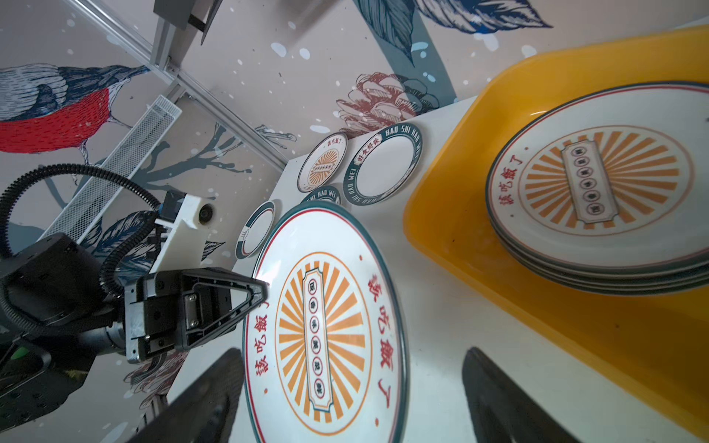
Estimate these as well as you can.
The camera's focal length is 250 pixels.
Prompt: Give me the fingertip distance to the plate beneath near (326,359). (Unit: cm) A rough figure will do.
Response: 8 centimeters

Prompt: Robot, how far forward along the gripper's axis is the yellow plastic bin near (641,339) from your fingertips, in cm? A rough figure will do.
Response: 6 centimeters

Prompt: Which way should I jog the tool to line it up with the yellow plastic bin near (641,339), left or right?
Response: right

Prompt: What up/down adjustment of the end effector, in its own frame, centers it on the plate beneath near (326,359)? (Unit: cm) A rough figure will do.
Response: 6 centimeters down

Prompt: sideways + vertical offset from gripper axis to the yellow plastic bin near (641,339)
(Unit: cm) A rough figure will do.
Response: 21 centimeters to the right, 7 centimeters down

